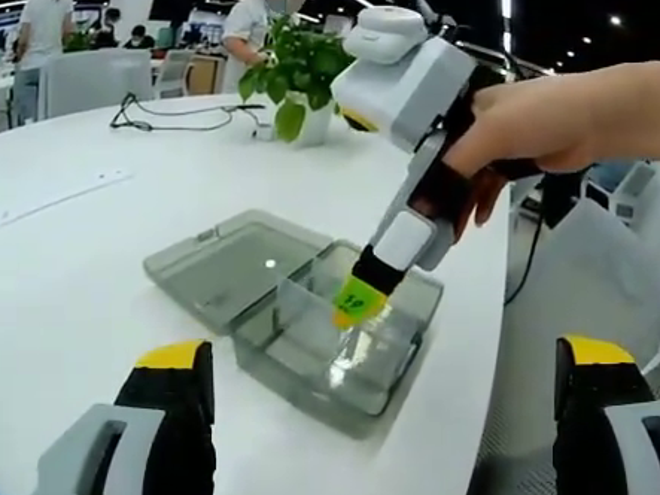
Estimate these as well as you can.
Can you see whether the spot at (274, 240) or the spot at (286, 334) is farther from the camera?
spot at (274, 240)

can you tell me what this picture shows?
a hand holds a gripper device over an open see-through plastic box on a white table, with a potted plant, a dark cable and people in an office-like room behind it.

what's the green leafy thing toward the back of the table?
it's a potted plant in a white pot.

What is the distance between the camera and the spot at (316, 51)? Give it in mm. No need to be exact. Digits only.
591

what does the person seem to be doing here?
they seem to be reaching into an open container with a hand-held gripper.

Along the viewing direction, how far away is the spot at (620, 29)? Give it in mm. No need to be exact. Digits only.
2044

